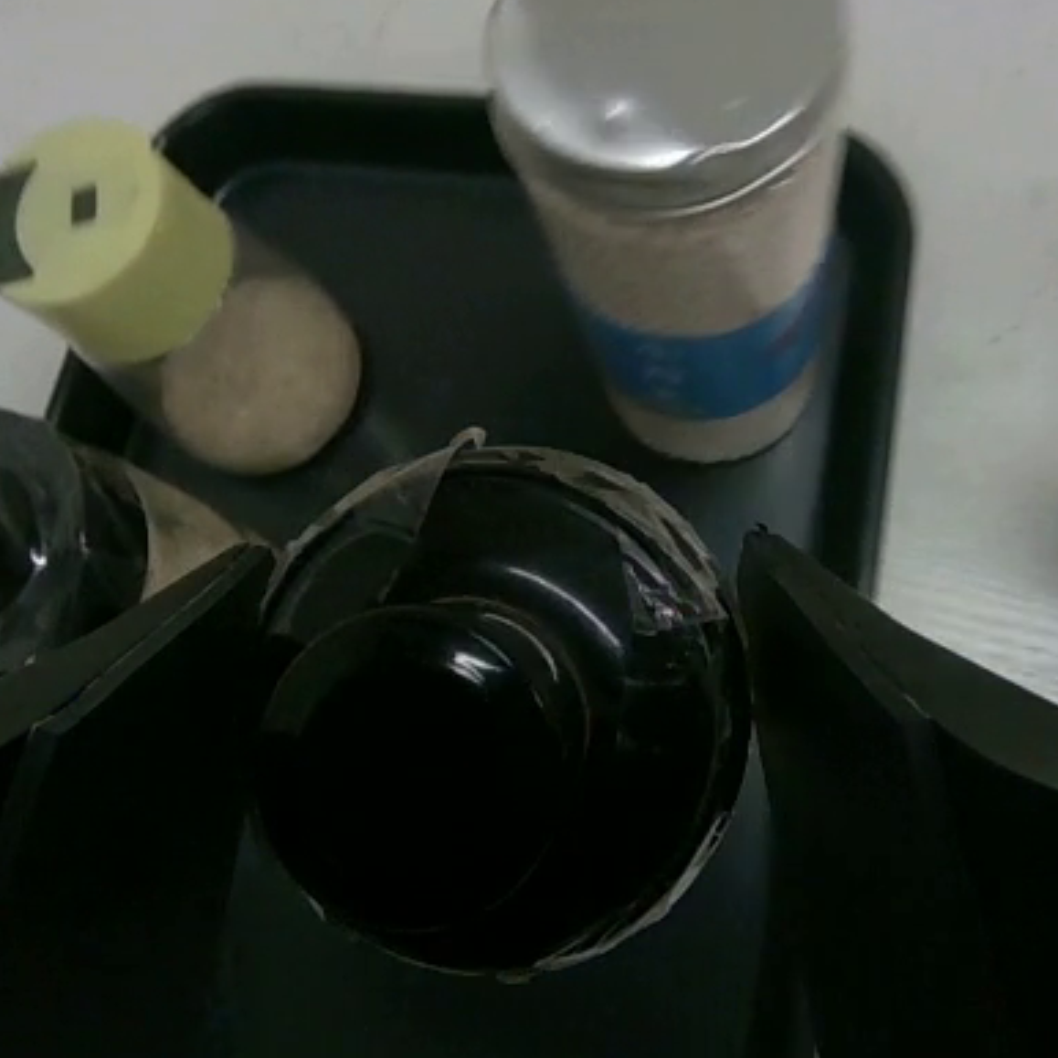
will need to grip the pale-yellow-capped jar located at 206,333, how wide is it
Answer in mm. 48 millimeters
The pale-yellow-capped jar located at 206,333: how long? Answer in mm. 112 millimeters
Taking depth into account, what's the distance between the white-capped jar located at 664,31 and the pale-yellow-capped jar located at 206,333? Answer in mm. 139 millimeters
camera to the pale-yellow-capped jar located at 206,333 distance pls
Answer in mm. 258 millimeters
